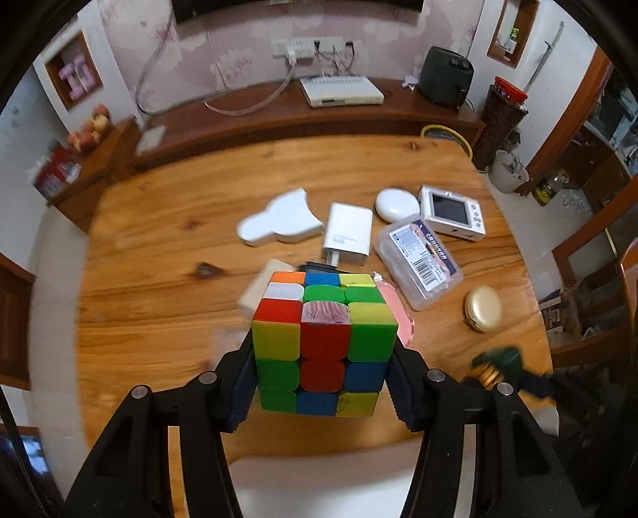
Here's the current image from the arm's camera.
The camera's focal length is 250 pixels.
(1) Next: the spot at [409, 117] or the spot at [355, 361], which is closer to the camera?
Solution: The spot at [355, 361]
